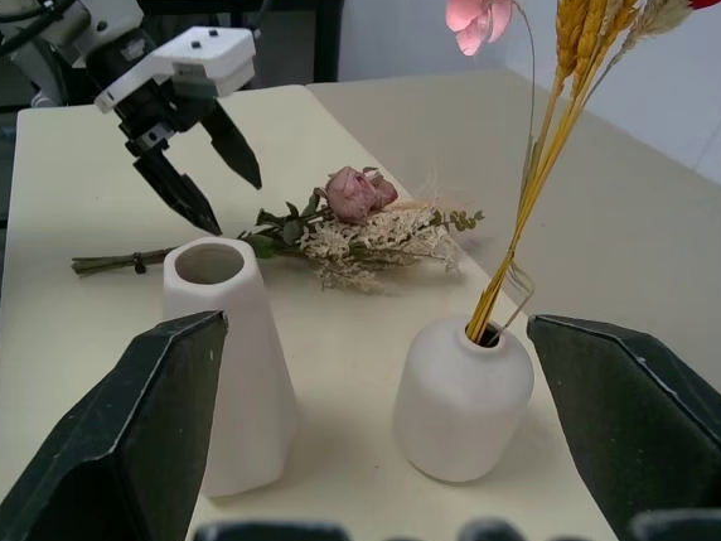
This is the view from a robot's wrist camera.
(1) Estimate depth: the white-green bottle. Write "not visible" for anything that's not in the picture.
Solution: not visible
(2) Locate the short round white ceramic vase and estimate the distance from the camera (cm). Write "not visible" for anything that's not in the picture.
Solution: (465, 397), 25.8 cm
(3) I'd like to know which is nearer the camera: pixel (204, 213) or pixel (4, 9).
Solution: pixel (4, 9)
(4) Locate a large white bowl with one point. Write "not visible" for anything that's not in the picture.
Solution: not visible
